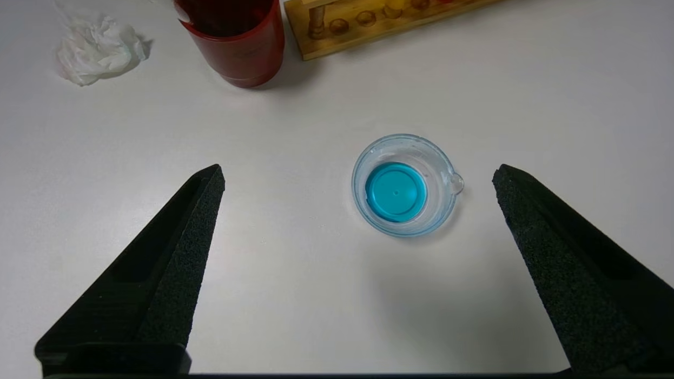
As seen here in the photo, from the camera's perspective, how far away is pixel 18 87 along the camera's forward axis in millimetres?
343

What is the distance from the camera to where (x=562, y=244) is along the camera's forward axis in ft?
0.281

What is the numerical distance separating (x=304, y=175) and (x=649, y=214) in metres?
0.333

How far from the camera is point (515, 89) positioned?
0.357 m

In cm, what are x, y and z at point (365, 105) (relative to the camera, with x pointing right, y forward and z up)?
(2.9, 34.9, 8.4)

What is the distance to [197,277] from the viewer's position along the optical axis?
0.319 feet

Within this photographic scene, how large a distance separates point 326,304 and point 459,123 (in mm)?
217

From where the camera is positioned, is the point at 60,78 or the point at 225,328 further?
the point at 60,78

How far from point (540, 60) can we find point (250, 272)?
0.363 m

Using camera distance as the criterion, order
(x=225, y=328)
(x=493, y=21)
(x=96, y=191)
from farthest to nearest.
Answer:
(x=493, y=21)
(x=96, y=191)
(x=225, y=328)

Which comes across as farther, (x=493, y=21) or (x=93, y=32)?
(x=493, y=21)

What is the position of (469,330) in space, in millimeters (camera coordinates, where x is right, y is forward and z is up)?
(118, 310, -125)

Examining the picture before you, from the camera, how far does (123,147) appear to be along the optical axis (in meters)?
0.335

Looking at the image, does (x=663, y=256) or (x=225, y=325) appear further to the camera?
(x=663, y=256)

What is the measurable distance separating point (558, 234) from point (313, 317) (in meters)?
0.255

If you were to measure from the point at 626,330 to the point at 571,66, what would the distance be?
385 mm

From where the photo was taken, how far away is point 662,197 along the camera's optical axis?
1.114 ft

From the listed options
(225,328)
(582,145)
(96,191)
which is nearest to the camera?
(225,328)

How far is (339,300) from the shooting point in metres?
0.313

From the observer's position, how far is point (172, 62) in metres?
0.351

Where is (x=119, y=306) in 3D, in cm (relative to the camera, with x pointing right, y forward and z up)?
(-4.3, 6.8, -2.3)

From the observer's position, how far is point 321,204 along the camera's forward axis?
329mm

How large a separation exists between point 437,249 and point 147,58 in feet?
1.130
